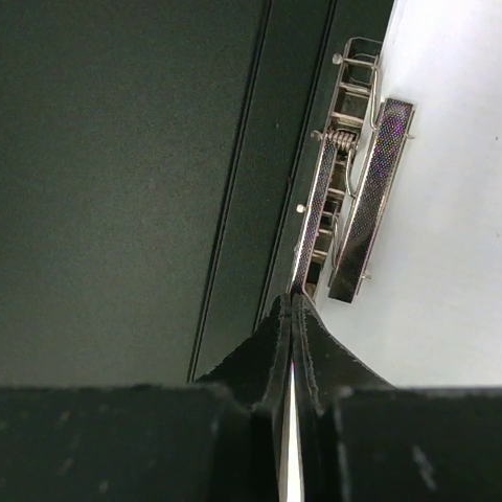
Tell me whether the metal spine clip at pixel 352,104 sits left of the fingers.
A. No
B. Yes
A

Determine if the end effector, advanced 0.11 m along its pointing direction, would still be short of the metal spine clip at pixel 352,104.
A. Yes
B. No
B

